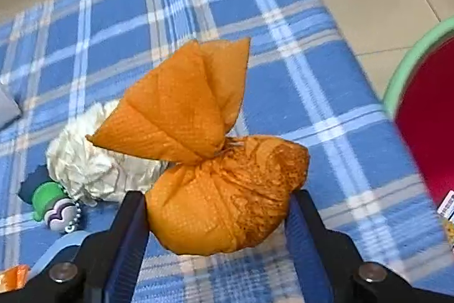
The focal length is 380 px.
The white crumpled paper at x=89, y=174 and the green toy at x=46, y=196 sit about 46 mm from each other.
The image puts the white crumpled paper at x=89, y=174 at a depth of 175 mm.
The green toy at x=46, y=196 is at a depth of 198 mm.
